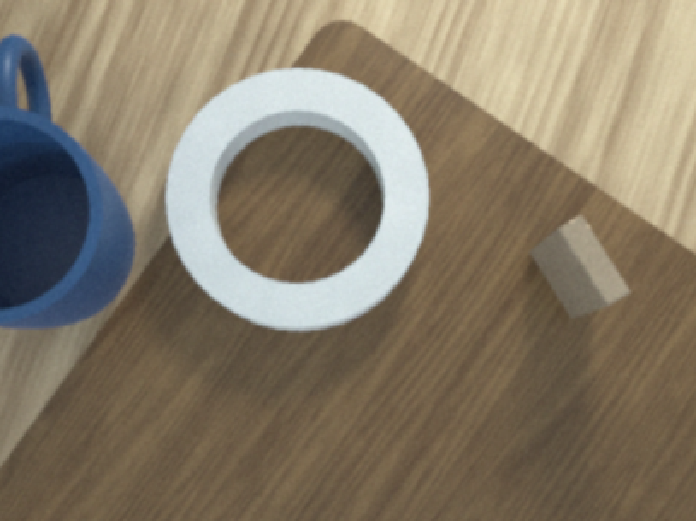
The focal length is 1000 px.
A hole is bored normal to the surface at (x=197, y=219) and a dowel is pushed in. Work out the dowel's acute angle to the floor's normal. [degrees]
approx. 0°
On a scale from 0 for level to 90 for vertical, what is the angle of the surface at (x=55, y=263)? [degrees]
approx. 0°
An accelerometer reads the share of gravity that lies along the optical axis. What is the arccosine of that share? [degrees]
approx. 8°
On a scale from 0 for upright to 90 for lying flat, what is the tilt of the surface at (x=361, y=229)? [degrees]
approx. 90°
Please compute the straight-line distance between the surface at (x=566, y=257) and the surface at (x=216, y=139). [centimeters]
approx. 16 centimetres
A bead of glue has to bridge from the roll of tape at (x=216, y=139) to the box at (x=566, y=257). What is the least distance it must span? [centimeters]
approx. 5 centimetres
